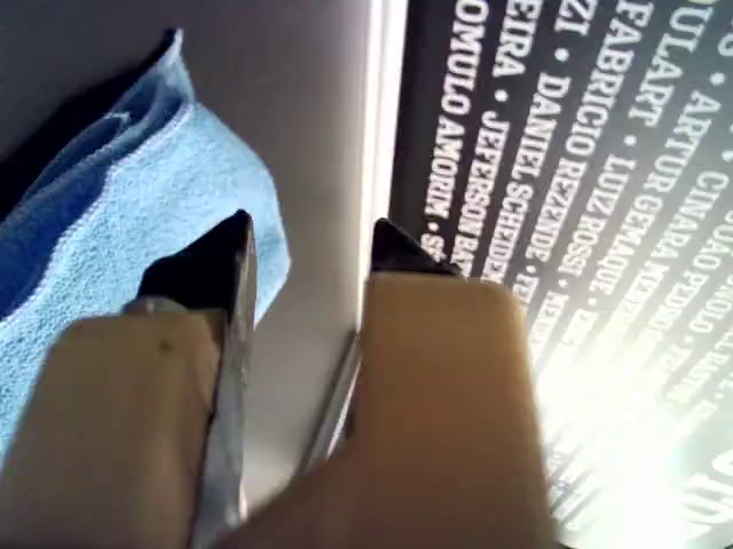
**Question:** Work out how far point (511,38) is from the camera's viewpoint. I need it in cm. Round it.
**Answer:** Approximately 54 cm.

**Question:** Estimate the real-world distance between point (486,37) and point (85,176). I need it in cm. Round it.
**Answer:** Somewhere around 48 cm.

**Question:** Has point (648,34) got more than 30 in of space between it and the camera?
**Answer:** No

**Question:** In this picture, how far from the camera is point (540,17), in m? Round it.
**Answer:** Close to 0.51 m.

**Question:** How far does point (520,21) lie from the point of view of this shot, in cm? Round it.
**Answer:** 52 cm or so.

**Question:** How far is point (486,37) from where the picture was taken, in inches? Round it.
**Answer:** About 21 in from the camera.

